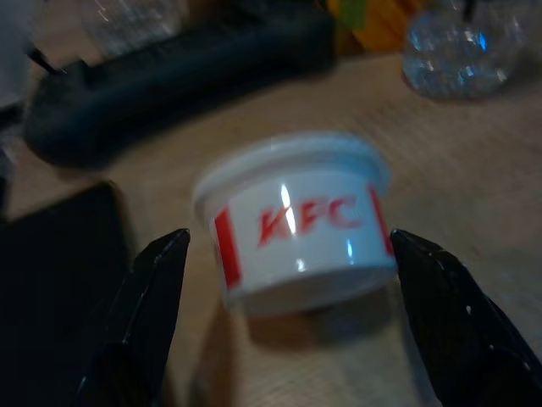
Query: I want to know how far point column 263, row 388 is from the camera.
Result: roughly 4.5 in
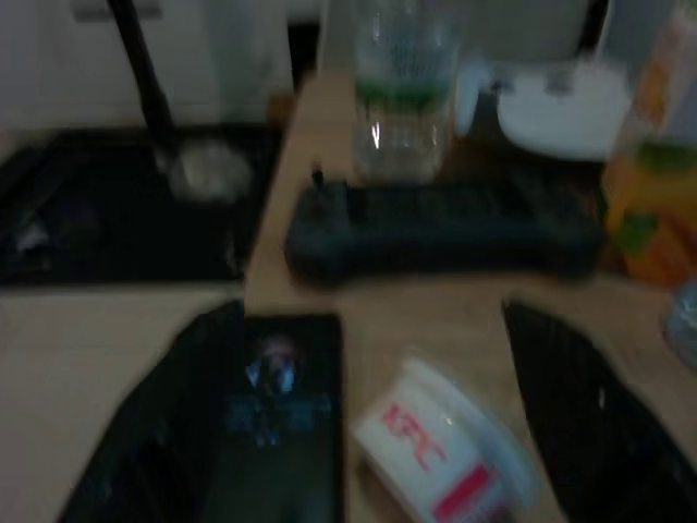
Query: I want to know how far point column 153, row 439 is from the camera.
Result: roughly 2.5 in
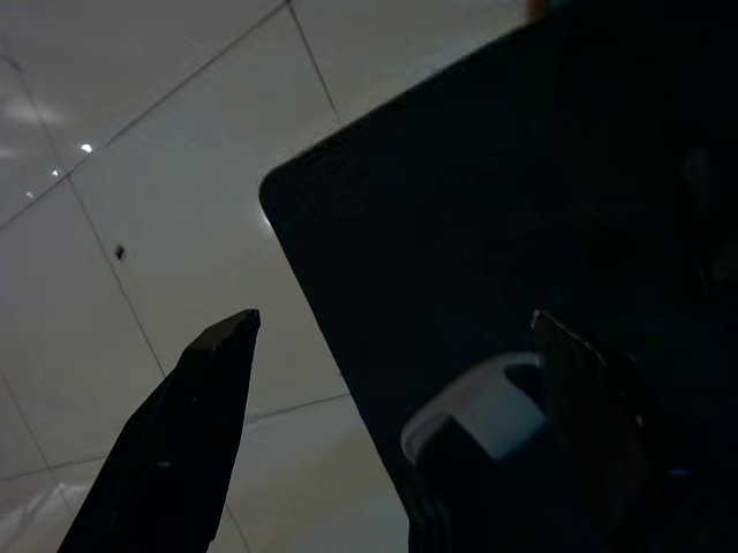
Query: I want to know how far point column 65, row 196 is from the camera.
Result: roughly 34.1 in
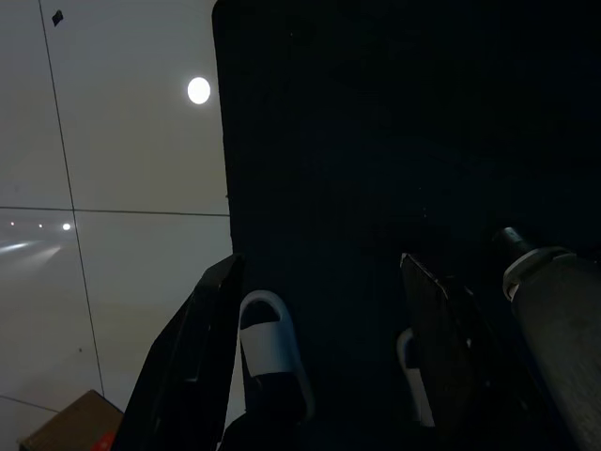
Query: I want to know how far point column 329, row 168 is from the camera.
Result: roughly 22.7 in
